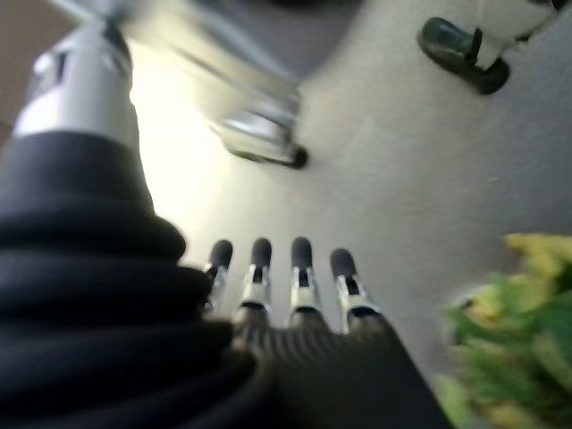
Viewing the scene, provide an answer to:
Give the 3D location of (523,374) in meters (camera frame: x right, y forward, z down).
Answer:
(0.286, 0.320, 0.199)

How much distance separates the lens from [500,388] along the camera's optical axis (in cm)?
33.6

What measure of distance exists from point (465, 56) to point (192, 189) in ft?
1.891

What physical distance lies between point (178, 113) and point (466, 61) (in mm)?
560

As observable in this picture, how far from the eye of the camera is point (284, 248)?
55.8cm

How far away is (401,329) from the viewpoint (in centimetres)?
53.0

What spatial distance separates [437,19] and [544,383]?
59.7 cm

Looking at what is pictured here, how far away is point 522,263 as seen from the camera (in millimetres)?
516

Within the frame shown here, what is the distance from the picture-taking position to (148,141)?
0.569 metres

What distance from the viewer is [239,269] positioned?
564mm

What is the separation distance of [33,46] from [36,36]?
0.013 metres

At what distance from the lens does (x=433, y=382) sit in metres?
0.522

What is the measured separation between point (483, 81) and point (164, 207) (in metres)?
0.663

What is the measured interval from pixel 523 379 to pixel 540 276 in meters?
0.120

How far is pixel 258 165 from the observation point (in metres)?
0.569

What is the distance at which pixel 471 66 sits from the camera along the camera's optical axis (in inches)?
21.27

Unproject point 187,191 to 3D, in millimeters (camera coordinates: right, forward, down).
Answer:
(-163, 568, -11)

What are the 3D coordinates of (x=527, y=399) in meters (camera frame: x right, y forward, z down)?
(0.285, 0.311, 0.222)
